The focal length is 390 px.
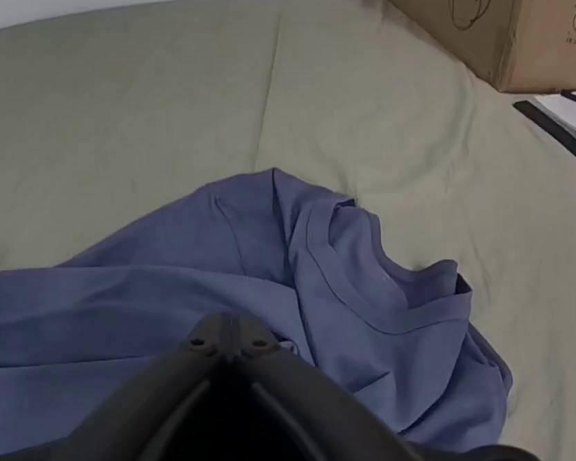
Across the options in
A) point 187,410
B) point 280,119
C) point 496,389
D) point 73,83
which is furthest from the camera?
point 73,83

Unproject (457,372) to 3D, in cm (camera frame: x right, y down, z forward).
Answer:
(11.5, 9.8, 24.4)

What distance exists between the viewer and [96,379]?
0.759ft

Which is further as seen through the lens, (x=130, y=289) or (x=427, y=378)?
(x=130, y=289)

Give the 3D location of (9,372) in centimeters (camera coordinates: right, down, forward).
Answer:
(-18.9, 11.1, 22.2)

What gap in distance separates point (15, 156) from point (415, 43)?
0.709 meters

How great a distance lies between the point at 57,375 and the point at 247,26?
0.697 meters

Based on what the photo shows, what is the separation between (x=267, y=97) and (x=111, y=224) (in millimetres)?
275

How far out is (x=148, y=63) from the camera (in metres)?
0.580

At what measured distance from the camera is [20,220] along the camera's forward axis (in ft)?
1.118

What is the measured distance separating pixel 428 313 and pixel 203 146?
0.981 feet

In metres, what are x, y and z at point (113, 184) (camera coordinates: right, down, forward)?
(-0.184, -0.045, 0.384)

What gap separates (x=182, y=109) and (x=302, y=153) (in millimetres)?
178

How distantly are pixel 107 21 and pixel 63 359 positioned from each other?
804 millimetres

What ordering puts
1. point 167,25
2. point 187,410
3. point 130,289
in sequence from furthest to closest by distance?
point 167,25
point 130,289
point 187,410

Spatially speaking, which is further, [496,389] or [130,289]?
[130,289]

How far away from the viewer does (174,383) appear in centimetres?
7.8

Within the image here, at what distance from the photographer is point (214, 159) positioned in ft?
1.367

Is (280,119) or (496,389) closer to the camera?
(496,389)

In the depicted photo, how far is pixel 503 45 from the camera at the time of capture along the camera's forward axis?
0.529 m

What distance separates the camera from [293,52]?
2.015ft

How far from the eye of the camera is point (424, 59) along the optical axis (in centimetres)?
62.2

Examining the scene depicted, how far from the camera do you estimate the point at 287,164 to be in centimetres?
41.6
